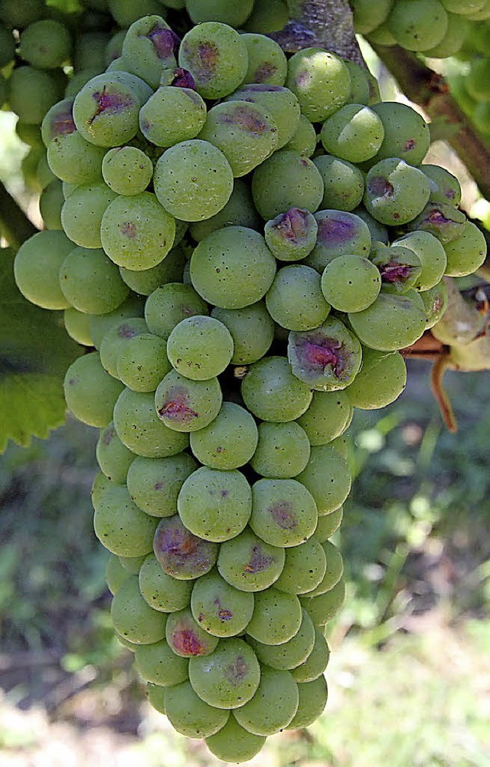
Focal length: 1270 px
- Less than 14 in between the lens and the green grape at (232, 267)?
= Yes
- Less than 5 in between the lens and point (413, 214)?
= No
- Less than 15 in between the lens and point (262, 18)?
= Yes
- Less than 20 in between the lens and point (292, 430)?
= Yes
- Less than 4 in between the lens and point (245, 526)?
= No
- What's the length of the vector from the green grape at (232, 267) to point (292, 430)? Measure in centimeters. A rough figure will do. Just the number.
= 3
